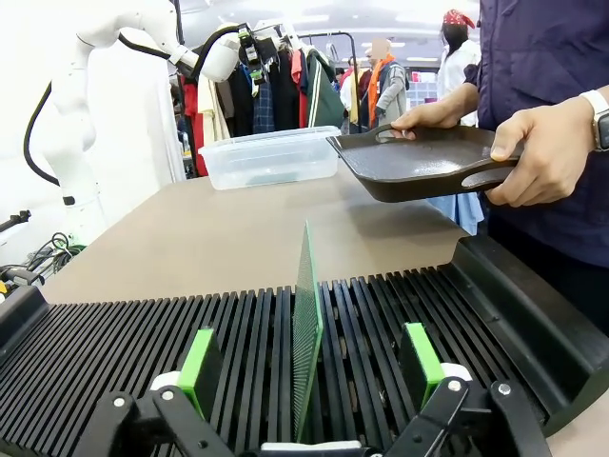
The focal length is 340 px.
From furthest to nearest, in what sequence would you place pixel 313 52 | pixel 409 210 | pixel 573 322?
pixel 313 52 > pixel 409 210 > pixel 573 322

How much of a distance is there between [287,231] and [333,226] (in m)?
0.06

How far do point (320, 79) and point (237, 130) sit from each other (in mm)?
568

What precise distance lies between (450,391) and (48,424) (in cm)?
22.3

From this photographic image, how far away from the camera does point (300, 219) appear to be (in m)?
0.51

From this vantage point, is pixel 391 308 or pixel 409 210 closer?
pixel 391 308

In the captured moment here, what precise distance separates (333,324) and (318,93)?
173.2 cm

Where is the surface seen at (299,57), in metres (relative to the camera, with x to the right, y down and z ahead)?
(-0.034, -0.997, 1.749)

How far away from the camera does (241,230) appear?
1.647 ft

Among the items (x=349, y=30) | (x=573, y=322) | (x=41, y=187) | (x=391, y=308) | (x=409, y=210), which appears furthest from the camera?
(x=349, y=30)

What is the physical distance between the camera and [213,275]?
0.37m

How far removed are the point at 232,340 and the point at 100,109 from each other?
2.02 meters

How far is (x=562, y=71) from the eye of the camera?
0.31 m

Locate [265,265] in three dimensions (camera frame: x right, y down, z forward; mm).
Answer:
(-44, 33, 379)

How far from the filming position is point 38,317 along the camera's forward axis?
26.2 centimetres

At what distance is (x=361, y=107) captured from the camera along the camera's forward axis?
3.42 meters

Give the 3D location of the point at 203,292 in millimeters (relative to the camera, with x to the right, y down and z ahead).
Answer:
(-103, 58, 333)

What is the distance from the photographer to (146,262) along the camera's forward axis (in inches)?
16.85

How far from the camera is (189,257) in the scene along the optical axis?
0.43 m

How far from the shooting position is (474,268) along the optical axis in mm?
253

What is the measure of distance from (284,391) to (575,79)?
462mm
